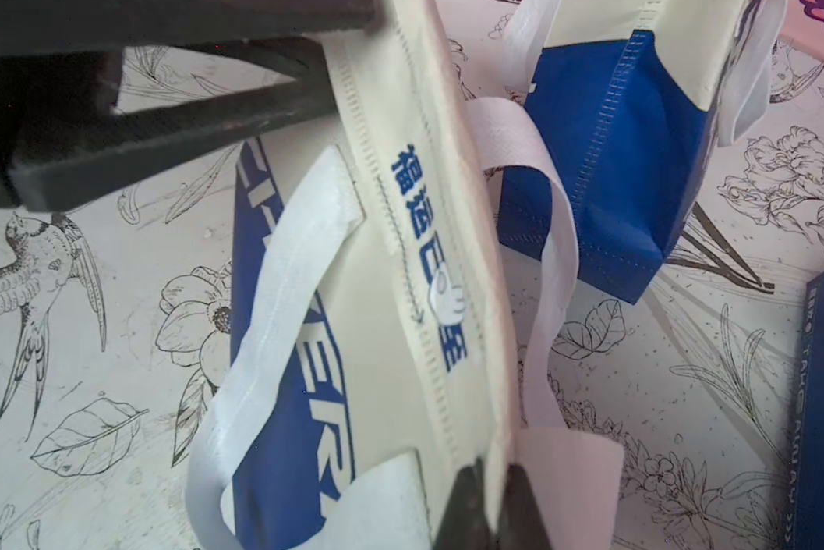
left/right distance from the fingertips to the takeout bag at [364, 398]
0.032 m to the left

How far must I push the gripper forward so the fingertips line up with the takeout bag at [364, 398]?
0.036 m

